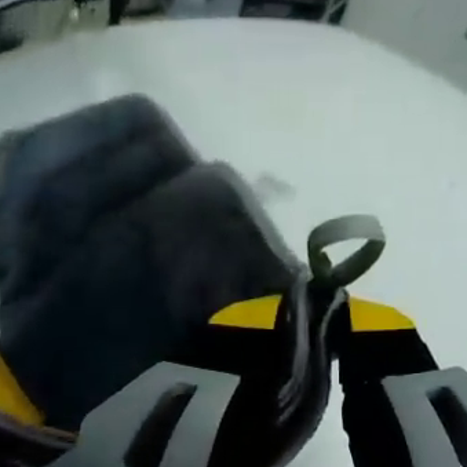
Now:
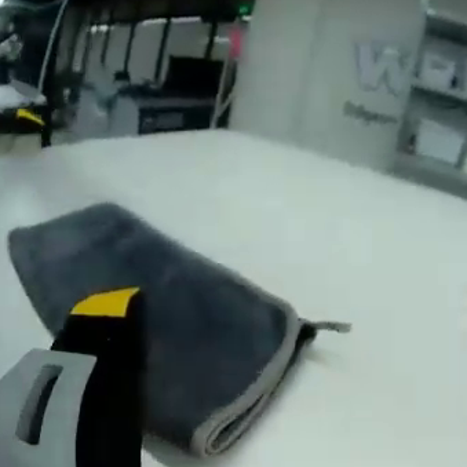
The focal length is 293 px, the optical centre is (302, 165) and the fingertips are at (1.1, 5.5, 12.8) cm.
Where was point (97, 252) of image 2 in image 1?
[81, 169]
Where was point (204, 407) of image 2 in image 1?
out of view
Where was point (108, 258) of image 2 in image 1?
[93, 178]
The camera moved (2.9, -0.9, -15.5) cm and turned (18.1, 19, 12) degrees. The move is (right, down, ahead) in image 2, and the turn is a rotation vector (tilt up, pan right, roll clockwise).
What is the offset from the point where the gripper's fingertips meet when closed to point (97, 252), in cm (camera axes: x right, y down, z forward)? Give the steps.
In image 1: (81, 169)
Lens distortion: large, but it has little effect on this depth
Without the rotation = (81, 169) rotated by (-18.1, -19, -12) degrees = (-154, 380)
Parallax in x = -154 - 97 = -251 px
Pixels from centre = -154 - 302 = -456 px
Depth = (focal length * move right - pixels from centre * move ahead) / parallax = (293 * 2.9 - (-456) * (-15.5)) / (-251) = (849.7 - 7068) / (-251) = -6218.3 / (-251) = 24.8 cm
Right of the camera: about -22.2 cm
Down from the camera: about 9.5 cm
Offset = (right, down, depth) - fingertips = (-22.2, 9.5, 24.8) - (1.1, 5.5, 12.8) = (-23.3, 4.0, 12.0) cm
Between the fingers? no
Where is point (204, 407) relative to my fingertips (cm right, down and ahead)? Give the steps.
In image 1: out of view, so can't triangulate
Depth by eye: about 12.4 cm
Right of the camera: about -6.0 cm
Down from the camera: about 14.7 cm
Offset = (right, down, depth) - fingertips = (-6.0, 14.7, 12.4) - (1.1, 5.5, 12.8) = (-7.1, 9.2, -0.4) cm
Between the fingers? no
